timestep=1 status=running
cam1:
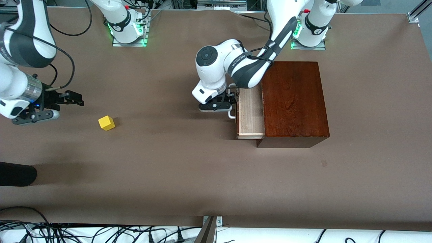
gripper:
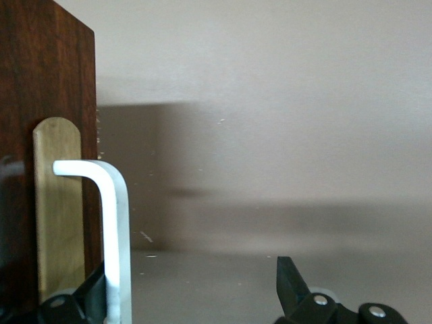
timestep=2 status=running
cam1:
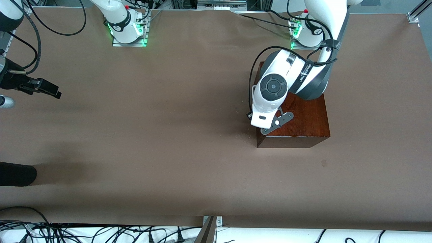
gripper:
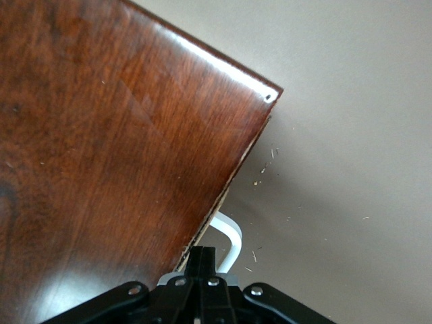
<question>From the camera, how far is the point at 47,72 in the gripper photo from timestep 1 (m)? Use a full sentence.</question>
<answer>From the lens, the point at 47,72 in the gripper photo from timestep 1 is about 0.133 meters away.</answer>
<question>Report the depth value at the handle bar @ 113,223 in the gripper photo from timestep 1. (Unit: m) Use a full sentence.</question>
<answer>The camera sees the handle bar @ 113,223 in the gripper photo from timestep 1 at a depth of 0.120 meters.</answer>
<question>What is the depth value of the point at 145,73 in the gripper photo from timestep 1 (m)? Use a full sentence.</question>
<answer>Seen from the camera, the point at 145,73 in the gripper photo from timestep 1 lies at a depth of 0.279 meters.</answer>
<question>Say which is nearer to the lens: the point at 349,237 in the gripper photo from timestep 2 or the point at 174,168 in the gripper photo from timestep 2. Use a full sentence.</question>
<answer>Between the point at 349,237 in the gripper photo from timestep 2 and the point at 174,168 in the gripper photo from timestep 2, the one that comes first in depth is the point at 174,168 in the gripper photo from timestep 2.</answer>
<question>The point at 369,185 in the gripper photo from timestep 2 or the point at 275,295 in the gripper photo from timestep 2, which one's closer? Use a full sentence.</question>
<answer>For the point at 275,295 in the gripper photo from timestep 2 versus the point at 369,185 in the gripper photo from timestep 2, closer to the camera is the point at 275,295 in the gripper photo from timestep 2.</answer>
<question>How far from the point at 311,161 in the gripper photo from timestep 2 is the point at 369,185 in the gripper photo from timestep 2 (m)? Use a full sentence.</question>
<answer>As the crow flies, the point at 369,185 in the gripper photo from timestep 2 to the point at 311,161 in the gripper photo from timestep 2 is 0.076 meters.</answer>
